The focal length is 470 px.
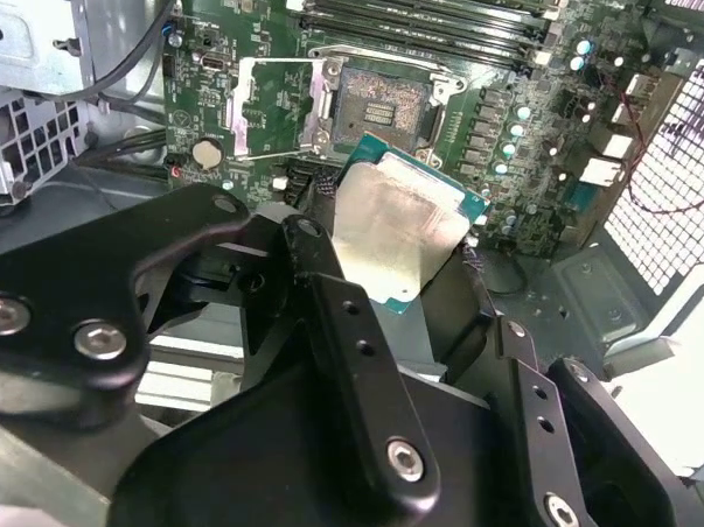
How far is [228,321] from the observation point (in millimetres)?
251

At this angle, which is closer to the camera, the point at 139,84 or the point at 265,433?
the point at 265,433

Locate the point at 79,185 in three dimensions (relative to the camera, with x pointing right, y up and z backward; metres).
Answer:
(-0.200, 0.057, -0.341)

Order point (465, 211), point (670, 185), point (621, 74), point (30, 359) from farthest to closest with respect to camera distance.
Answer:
point (621, 74), point (670, 185), point (465, 211), point (30, 359)

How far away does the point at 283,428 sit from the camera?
2.62 inches

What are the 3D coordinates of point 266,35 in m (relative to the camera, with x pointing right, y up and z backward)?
(-0.052, 0.140, -0.283)

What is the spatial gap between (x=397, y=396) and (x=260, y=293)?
49 mm

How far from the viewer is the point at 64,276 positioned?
0.067m

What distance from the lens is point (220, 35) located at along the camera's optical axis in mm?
284

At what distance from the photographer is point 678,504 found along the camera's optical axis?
0.081 meters

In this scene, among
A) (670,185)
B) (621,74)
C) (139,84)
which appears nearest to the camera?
(670,185)

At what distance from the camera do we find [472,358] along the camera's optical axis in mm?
117

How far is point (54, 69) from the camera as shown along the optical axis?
0.220 m

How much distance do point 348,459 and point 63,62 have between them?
240 millimetres

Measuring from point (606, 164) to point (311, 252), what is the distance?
26.5cm

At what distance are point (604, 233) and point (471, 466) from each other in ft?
0.934

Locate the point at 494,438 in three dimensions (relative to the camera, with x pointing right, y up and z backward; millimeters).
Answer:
(26, -32, -83)

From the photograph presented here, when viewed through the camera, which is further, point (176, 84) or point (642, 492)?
point (176, 84)

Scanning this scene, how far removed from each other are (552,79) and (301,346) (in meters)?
0.280

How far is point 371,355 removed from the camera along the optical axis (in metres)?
0.079

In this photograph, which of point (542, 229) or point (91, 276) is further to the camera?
point (542, 229)

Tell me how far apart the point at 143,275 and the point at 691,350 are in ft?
0.895

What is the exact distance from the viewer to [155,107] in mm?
327
